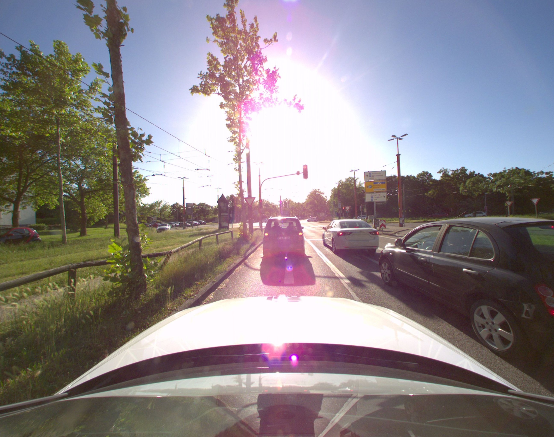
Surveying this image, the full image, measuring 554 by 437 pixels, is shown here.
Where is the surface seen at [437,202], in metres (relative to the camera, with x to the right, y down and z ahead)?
(46.91, -4.37, 62.05)

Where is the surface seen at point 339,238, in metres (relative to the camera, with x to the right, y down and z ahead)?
(2.36, 0.86, 8.35)

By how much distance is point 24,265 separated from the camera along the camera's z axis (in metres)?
6.85

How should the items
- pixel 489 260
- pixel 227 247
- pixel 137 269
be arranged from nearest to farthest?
pixel 489 260 < pixel 137 269 < pixel 227 247

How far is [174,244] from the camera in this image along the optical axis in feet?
42.8

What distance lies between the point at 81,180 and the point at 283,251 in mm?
32547

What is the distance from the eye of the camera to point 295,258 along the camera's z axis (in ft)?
25.7

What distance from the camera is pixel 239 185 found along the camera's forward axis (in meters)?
12.6

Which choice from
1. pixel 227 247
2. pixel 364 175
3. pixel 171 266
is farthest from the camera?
pixel 364 175

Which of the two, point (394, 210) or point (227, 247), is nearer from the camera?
point (227, 247)

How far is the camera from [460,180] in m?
61.5

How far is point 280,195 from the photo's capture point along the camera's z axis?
261 ft

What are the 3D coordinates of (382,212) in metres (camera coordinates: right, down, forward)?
(34.16, -1.68, 69.50)

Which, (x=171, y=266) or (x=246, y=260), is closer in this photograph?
(x=171, y=266)

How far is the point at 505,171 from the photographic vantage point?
32.0 metres

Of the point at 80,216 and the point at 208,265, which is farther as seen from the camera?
the point at 80,216

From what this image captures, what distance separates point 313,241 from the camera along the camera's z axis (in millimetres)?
13400

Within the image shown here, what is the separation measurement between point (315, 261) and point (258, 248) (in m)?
4.09

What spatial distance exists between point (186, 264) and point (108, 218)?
64464 millimetres

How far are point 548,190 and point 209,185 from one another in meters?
78.7

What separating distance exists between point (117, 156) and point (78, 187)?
31.9 meters

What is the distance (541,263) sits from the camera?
6.96 feet

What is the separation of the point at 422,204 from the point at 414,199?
16.5ft
